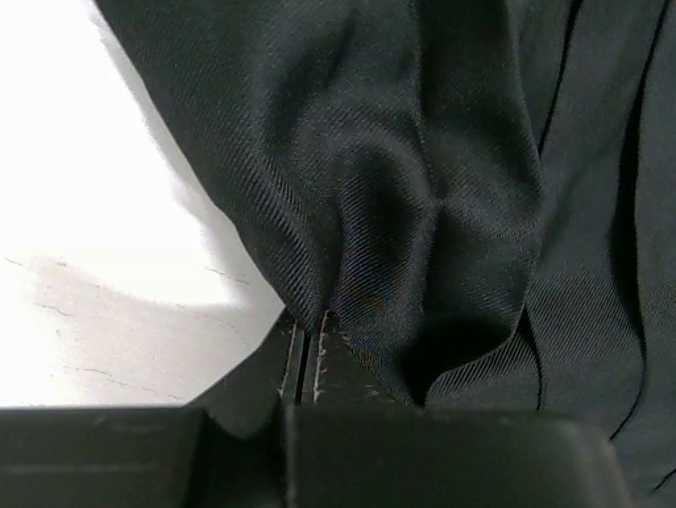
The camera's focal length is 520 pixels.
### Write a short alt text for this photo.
A close-up of a gripper pinching folded black fabric over a white surface.

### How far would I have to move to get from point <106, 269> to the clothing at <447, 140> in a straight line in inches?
4.0

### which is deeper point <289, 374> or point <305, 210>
point <305, 210>

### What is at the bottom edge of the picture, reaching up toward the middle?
Dark gripper jaws

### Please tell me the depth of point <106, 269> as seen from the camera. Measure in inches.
5.5

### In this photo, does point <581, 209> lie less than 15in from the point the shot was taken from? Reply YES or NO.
YES

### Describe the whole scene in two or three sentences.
A dark gripper at the bottom of the view is closed on the edge of a piece of black fabric. The fabric has a fine diagonal weave and falls in folds and pleats across the middle and right. On the left is a bright white surface with a few thin, crack-like marks.

